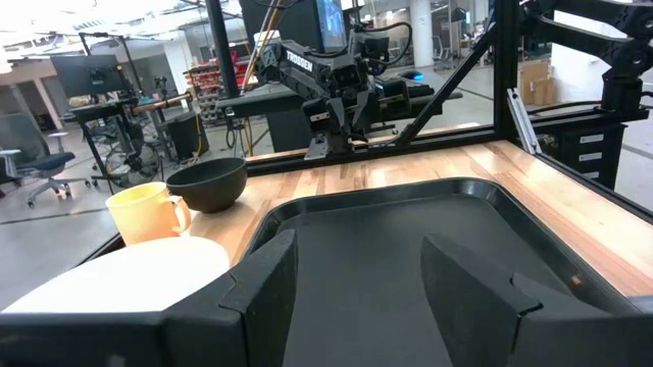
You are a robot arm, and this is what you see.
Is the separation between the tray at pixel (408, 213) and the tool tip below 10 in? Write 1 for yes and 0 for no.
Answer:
0
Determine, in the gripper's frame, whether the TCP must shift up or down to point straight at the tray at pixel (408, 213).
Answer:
down
